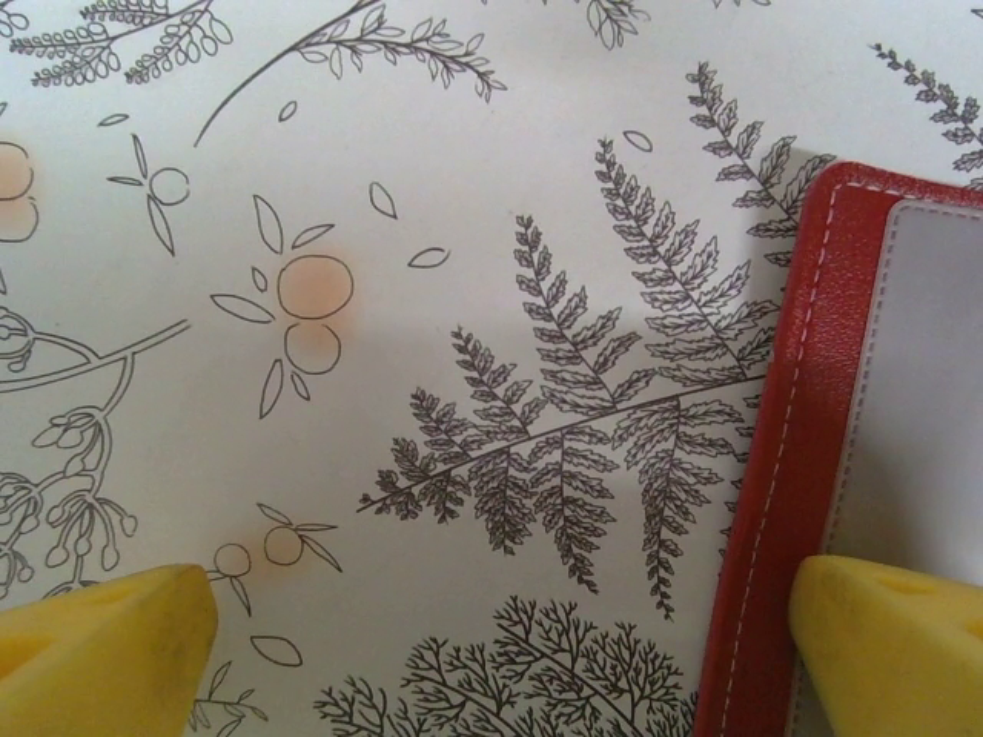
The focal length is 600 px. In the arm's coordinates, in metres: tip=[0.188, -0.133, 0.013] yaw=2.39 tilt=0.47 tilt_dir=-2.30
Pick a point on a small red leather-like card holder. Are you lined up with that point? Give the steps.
Small red leather-like card holder: at (748, 682)
Going straight down, the gripper lands at: (508, 579)
Offset right in the picture: about 0.038 m
Offset up in the picture: about -0.016 m
Picture right, in the arm's axes = (cos(yaw), sin(yaw)) = (cos(2.39), sin(2.39)) = (-0.731, 0.683)
Picture up, in the arm's axes = (-sin(yaw), cos(yaw)) = (-0.683, -0.731)
Move = offset right * picture right + offset up * picture up = 0.038 * (-0.731, 0.683) + (-0.016) * (-0.683, -0.731) = (-0.017, 0.038) m
New position = tip + move = (0.188, -0.133) + (-0.017, 0.038) = (0.171, -0.095) m
Length of the move = sqrt((-0.017)^2 + 0.038^2) = 0.042 m
Lined up (within 0.02 m)? 0.042 >= 0.02, so no
